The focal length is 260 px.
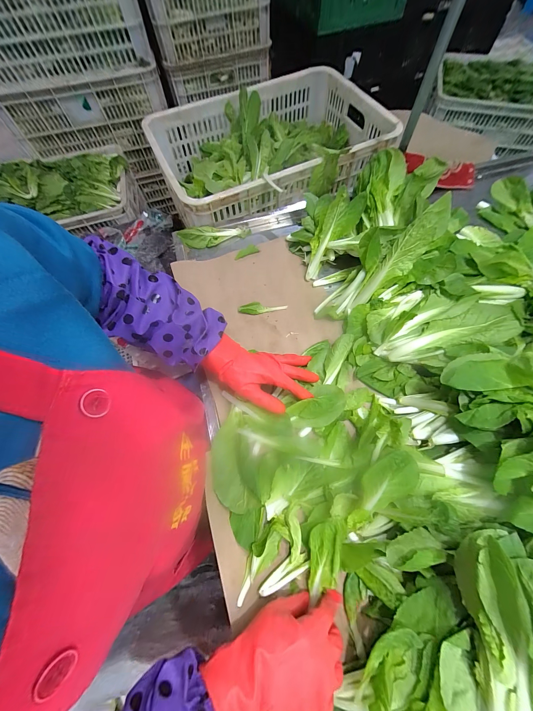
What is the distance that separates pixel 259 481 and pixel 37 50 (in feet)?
4.280

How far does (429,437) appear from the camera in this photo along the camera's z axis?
1.202 feet

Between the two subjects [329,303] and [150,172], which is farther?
[150,172]

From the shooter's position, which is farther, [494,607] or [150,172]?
[150,172]

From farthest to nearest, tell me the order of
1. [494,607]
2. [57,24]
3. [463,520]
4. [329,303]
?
[57,24] → [329,303] → [463,520] → [494,607]

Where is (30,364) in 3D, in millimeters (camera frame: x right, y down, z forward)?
(-140, 5, 152)

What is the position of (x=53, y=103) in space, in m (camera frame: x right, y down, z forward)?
(-0.705, -0.837, 0.849)

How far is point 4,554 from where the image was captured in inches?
5.04

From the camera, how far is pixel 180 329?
1.124 feet

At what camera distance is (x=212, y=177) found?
0.706 m

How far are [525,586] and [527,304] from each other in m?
0.438

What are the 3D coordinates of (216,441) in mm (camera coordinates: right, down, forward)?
(-78, 134, 396)

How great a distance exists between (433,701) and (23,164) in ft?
5.164

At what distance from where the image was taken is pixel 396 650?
0.283 metres

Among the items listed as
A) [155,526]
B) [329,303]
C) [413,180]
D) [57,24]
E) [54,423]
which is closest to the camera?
[54,423]

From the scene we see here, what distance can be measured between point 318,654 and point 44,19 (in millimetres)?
1449

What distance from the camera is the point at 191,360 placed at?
0.363 meters

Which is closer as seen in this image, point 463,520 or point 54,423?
point 54,423

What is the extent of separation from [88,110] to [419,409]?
53.25 inches

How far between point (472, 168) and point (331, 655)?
950 millimetres

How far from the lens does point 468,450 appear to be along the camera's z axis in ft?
1.121

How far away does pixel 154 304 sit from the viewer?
341 millimetres

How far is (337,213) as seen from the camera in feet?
1.627
